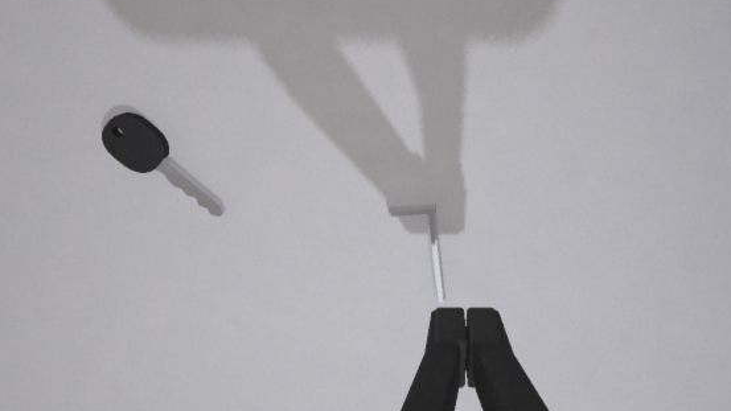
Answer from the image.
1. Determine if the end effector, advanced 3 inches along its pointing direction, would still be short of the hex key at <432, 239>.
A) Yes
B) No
B
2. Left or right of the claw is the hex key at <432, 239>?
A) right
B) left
B
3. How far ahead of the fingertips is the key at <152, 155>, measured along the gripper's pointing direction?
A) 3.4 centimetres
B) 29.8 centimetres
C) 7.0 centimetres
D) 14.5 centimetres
A
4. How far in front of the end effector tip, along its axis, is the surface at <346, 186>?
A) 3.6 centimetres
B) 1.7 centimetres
A
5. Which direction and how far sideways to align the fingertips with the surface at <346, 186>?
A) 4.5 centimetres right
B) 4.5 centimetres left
B
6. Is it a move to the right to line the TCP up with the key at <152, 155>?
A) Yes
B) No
B
